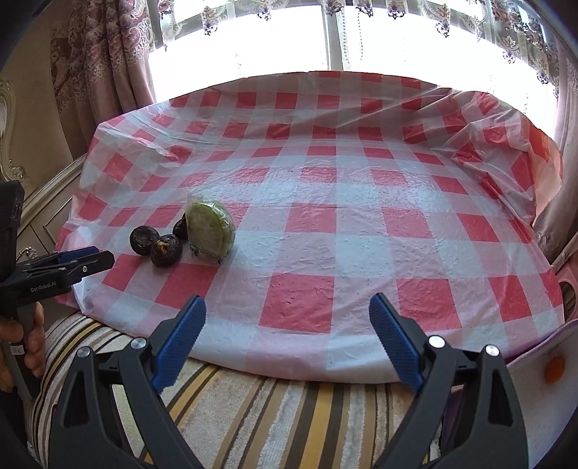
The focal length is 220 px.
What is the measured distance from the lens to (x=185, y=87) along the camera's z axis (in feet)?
1.95

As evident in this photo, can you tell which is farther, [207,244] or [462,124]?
[462,124]

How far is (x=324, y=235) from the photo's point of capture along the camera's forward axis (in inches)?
9.17

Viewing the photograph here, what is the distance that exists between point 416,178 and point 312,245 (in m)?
0.23

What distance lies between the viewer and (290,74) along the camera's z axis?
0.49 metres

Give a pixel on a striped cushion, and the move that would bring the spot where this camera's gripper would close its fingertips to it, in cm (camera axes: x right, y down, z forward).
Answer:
(253, 408), offset (-2.3, 7.2, -2.0)

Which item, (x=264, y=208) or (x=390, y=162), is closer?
(x=264, y=208)

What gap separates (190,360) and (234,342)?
1.62 inches

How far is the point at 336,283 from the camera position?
0.19m

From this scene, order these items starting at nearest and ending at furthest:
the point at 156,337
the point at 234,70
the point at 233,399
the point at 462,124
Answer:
1. the point at 156,337
2. the point at 233,399
3. the point at 462,124
4. the point at 234,70

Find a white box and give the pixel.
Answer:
(541, 404)

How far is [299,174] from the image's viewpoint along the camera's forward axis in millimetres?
343

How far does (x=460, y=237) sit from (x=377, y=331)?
199 millimetres

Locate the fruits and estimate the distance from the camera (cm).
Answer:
[160,247], 21.3 cm

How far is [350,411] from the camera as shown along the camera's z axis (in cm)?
10.9

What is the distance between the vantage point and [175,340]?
0.07 metres

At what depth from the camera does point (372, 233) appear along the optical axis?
227mm

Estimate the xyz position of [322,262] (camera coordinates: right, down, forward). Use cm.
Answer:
(3.2, 2.3, 20.7)

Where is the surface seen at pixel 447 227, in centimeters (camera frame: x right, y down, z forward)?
(19.4, -1.2, 22.1)

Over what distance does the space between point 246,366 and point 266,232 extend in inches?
5.78

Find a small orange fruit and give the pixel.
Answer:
(554,366)
